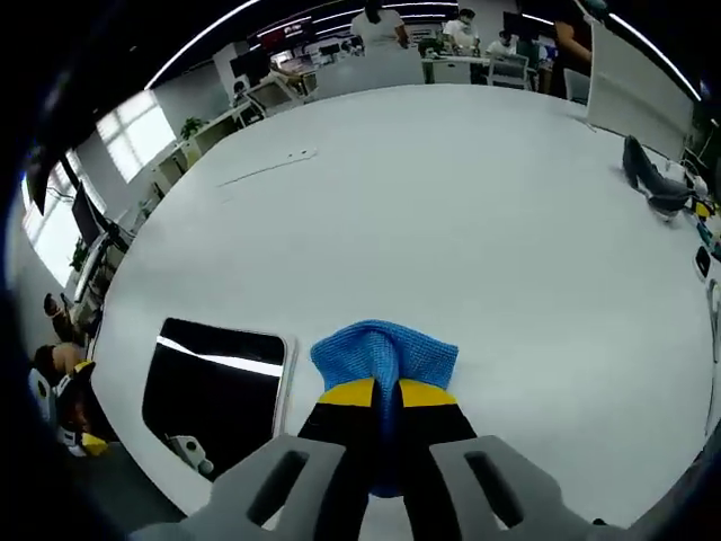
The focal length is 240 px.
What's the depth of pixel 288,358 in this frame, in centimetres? 17.2 centimetres
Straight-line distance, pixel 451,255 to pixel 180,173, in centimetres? 474.9 centimetres
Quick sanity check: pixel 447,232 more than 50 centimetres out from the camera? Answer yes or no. no
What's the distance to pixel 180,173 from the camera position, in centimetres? 290.2 centimetres
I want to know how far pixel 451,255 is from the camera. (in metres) 0.207 metres
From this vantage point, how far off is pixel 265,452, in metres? 0.048 metres
